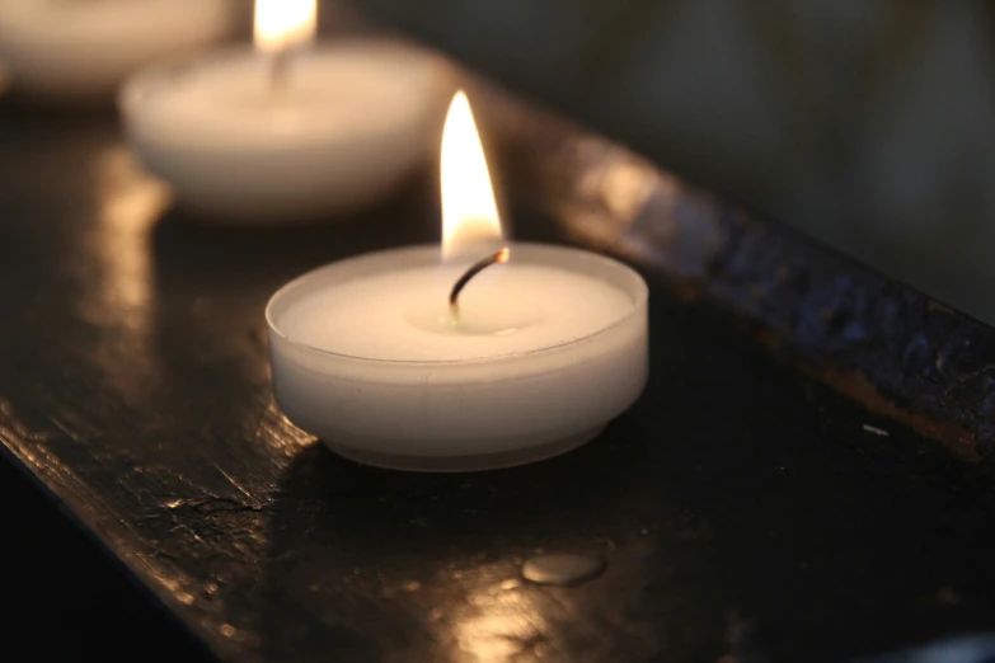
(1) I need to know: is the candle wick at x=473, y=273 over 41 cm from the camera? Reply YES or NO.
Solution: NO
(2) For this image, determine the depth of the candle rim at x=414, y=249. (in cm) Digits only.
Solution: 25.2
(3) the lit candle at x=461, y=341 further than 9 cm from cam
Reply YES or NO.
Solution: YES
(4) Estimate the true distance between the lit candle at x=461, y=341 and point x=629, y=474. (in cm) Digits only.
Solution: 2.1
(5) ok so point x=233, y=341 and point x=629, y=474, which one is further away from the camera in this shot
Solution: point x=233, y=341
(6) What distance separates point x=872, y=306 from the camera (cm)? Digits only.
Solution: 25.0
